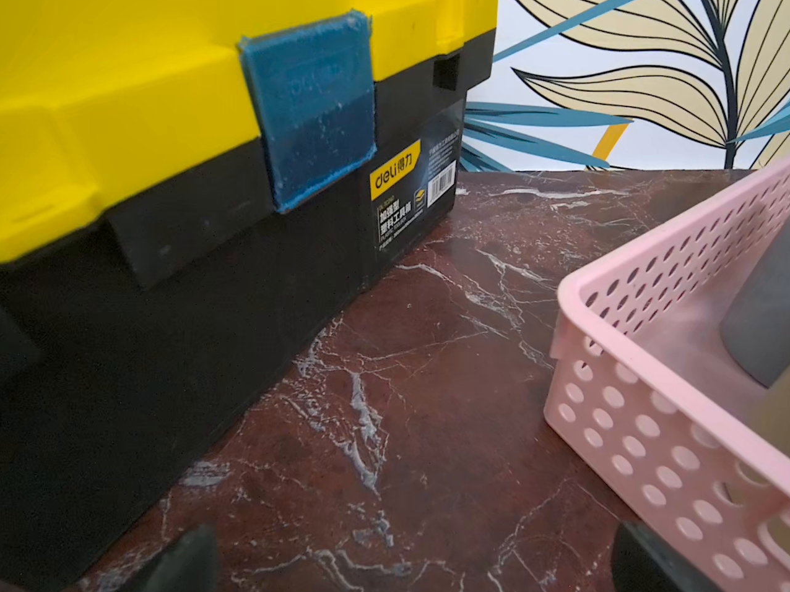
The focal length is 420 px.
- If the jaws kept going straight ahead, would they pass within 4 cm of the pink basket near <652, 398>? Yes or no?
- no
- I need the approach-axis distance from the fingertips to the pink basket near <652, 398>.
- 5.6 cm more.
